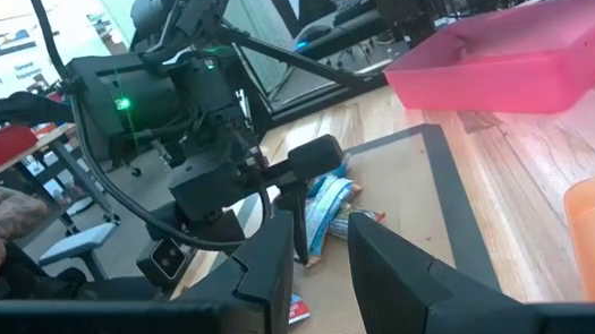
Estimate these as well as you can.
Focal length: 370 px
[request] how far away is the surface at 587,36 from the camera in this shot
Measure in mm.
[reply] 382 millimetres.
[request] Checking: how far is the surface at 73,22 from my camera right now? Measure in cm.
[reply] 329.1 centimetres.
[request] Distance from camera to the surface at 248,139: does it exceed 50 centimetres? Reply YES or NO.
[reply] NO.
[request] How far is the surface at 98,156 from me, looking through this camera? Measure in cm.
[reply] 25.5 centimetres.
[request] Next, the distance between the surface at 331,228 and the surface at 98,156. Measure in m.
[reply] 0.235 metres.
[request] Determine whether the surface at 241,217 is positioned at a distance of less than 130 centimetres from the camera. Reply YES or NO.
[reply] YES.
